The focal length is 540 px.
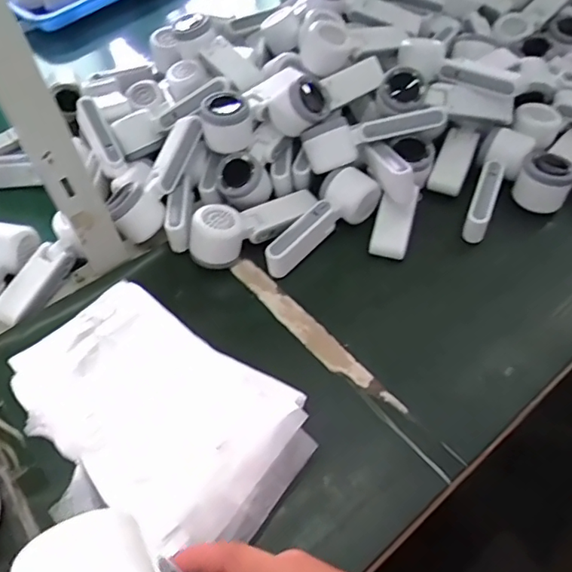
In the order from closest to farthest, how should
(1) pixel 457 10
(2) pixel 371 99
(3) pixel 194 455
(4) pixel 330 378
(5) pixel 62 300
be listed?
(3) pixel 194 455 < (4) pixel 330 378 < (5) pixel 62 300 < (2) pixel 371 99 < (1) pixel 457 10

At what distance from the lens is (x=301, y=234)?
60.6 centimetres

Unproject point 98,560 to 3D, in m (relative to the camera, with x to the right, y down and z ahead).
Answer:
(-0.083, 0.121, 0.243)

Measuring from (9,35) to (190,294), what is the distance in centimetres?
78.6

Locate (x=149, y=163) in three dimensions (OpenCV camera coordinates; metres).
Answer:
(-0.173, -0.156, 0.670)

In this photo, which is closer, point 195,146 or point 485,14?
point 195,146

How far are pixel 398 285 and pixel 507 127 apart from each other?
0.250 metres

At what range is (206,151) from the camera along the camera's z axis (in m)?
0.662

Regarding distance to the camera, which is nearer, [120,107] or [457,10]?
[120,107]

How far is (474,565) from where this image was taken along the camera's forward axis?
2.272ft

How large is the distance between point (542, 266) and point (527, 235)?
0.047m

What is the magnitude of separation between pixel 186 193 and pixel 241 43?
295 millimetres

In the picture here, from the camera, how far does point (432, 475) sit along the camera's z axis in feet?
1.571

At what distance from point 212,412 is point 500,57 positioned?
0.587 m

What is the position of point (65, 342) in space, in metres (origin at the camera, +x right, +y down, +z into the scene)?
(-0.209, 0.053, 0.507)

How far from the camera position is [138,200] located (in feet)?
1.988

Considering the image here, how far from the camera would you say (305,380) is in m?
0.545

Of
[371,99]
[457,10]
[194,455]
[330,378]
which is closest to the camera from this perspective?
[194,455]

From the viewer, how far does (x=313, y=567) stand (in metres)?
0.337

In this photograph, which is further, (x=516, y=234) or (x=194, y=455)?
(x=516, y=234)

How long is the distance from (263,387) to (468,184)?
36.1cm

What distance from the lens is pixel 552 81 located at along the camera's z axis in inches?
27.44

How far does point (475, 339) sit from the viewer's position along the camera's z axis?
23.05 inches
